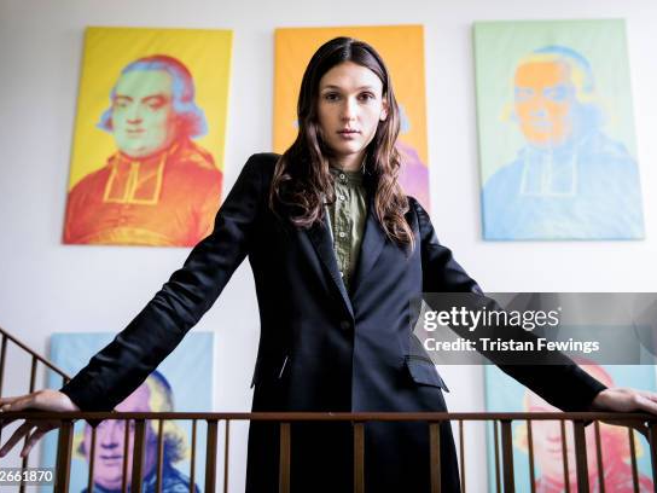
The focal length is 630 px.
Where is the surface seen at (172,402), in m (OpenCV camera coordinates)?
(-0.80, 0.80, 3.22)

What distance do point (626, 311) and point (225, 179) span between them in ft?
7.45

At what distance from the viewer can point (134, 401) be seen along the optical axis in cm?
325

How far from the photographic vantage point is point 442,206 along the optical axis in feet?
11.2

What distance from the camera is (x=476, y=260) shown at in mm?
3340

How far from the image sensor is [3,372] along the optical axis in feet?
10.4

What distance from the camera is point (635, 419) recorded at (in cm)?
112

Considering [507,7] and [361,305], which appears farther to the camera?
[507,7]

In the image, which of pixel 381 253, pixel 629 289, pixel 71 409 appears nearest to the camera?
pixel 71 409

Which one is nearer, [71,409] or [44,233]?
[71,409]

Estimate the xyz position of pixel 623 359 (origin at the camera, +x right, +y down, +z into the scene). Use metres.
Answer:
(1.52, 0.58, 3.18)

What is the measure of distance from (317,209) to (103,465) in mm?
2419

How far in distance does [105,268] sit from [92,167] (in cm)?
59

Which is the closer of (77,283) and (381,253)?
(381,253)

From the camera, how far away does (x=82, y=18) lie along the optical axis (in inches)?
149

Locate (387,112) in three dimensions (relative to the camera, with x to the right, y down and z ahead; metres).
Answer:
(0.14, -0.32, 1.48)

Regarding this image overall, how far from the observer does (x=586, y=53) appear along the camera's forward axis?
11.6ft

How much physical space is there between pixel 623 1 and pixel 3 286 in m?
3.87

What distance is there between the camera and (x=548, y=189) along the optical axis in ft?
11.1

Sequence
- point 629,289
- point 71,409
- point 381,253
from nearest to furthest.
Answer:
point 71,409, point 381,253, point 629,289

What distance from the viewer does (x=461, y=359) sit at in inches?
129

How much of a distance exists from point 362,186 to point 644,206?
2.53 metres

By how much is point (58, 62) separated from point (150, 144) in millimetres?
783
